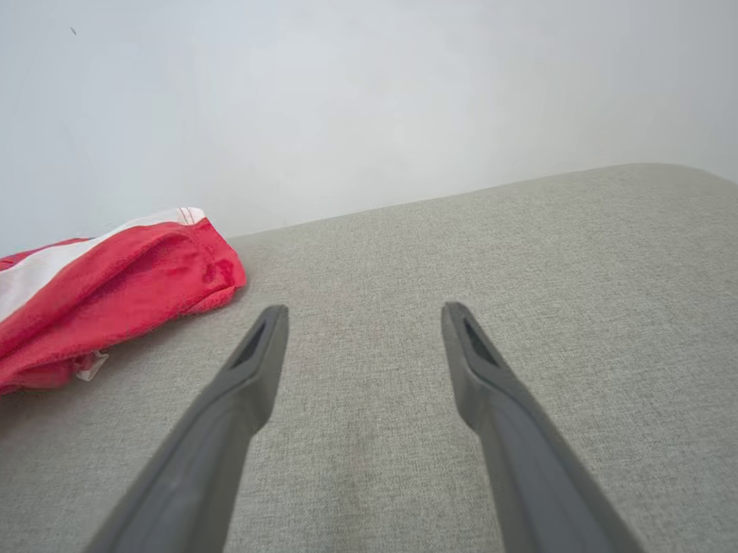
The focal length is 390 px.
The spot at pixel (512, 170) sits 564 millimeters from the camera.
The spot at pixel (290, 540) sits 147 millimeters from the camera.
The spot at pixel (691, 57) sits 488 millimeters from the camera.
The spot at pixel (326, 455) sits 173 millimeters from the camera.
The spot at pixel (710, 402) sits 159 millimeters from the camera.
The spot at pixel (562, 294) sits 232 millimeters from the camera.
